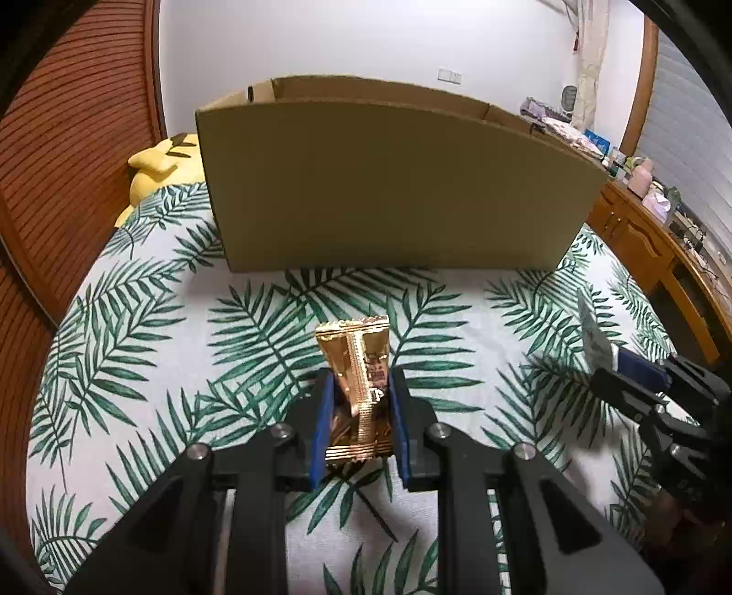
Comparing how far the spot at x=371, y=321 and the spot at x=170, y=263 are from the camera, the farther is the spot at x=170, y=263.
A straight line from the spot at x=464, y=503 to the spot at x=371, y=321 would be 0.094 metres long.
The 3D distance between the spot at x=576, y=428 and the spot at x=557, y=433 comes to 0.020 metres.
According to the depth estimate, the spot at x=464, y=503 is 0.051 metres from the camera.
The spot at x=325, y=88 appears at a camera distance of 0.277 metres.
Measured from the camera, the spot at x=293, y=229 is 0.177 metres away.
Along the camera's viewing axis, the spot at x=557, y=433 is 0.135 metres out.
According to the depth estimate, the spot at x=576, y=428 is 0.137 metres from the camera.
